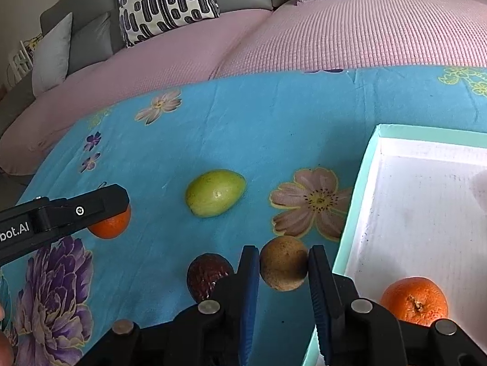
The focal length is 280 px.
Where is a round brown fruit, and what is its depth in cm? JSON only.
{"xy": [284, 270], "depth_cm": 11.9}
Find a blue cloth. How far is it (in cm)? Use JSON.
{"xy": [235, 123], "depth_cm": 31.1}
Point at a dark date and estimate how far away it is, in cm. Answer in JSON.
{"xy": [208, 277], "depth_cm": 16.4}
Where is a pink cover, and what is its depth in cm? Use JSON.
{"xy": [373, 32], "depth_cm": 39.1}
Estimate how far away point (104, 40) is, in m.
1.00
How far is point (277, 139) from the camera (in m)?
0.28
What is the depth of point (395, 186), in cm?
20.3
